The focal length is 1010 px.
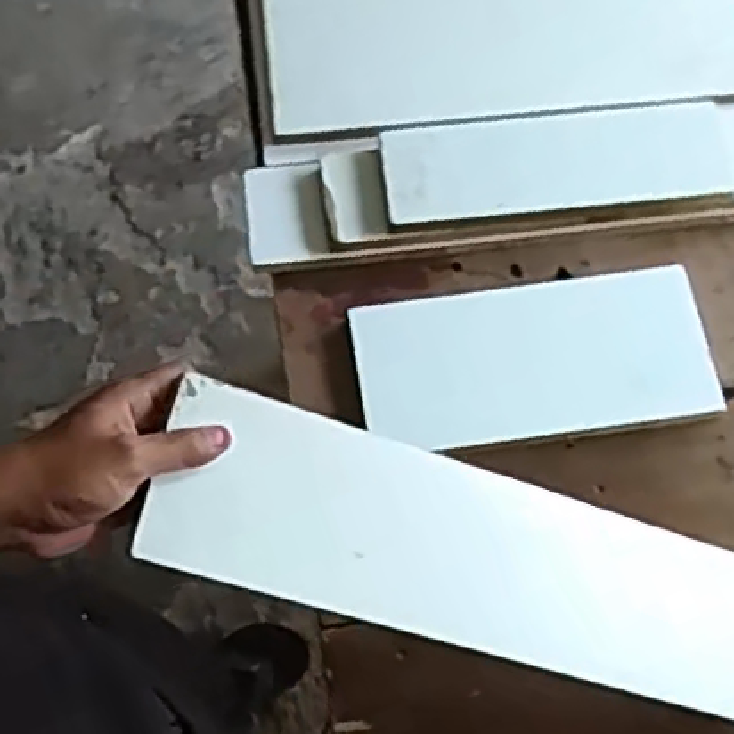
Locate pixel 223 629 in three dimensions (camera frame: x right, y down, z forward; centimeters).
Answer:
(-22.4, 41.0, 154.5)

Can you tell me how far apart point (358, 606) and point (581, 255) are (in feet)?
1.577

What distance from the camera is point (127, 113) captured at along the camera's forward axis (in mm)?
2128

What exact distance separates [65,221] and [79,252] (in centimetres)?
6.3

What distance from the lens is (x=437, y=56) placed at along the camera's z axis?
98.1cm

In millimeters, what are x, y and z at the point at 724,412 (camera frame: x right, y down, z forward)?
(300, 39, 851)

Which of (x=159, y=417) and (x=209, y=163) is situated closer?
(x=159, y=417)

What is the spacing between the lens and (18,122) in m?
2.158

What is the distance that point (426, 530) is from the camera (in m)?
0.607

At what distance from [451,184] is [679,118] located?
0.737 ft

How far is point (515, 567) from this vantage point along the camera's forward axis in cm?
61.9

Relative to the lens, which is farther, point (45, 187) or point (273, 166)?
point (45, 187)

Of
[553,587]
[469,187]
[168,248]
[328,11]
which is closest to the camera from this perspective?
[553,587]

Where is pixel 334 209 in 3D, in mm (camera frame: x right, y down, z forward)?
(-30, -141, 926)

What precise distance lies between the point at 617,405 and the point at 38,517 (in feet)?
1.705

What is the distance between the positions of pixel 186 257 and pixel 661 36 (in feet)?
3.552

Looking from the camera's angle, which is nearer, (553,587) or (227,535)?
(227,535)

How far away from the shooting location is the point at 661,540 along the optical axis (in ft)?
2.216

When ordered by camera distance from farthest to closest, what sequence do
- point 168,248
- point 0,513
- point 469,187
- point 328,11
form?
point 168,248, point 328,11, point 469,187, point 0,513

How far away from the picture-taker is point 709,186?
914 millimetres

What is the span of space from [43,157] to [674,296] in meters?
1.431

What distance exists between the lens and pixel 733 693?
0.665 m

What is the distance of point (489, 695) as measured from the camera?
0.776 meters
